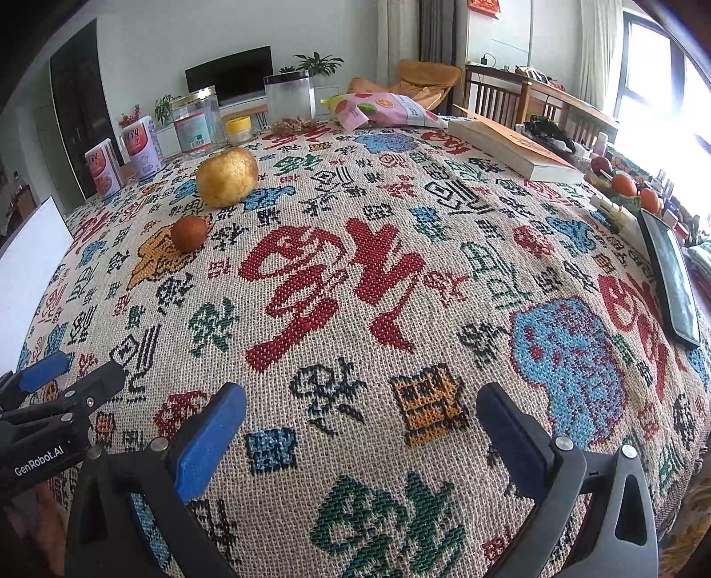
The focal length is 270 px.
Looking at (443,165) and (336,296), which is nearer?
(336,296)

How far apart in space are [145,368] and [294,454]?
0.109 metres

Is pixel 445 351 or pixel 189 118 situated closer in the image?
pixel 445 351

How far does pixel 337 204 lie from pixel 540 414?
0.210 metres

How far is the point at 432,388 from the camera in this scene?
12.2 centimetres

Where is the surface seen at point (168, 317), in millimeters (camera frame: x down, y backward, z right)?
(8, -152, -129)

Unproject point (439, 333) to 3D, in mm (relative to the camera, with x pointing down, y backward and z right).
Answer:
(15, -141, 42)

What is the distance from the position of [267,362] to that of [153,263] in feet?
0.521

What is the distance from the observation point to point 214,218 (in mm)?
226

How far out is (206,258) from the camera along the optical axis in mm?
188

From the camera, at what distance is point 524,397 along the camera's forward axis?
0.370 feet

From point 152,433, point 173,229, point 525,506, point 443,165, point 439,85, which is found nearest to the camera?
point 525,506

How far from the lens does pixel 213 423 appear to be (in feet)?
0.258

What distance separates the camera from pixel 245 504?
0.283 feet

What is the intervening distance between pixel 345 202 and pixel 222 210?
12.4 centimetres

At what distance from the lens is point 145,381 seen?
0.121 m

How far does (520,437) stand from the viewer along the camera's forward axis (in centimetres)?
6.9
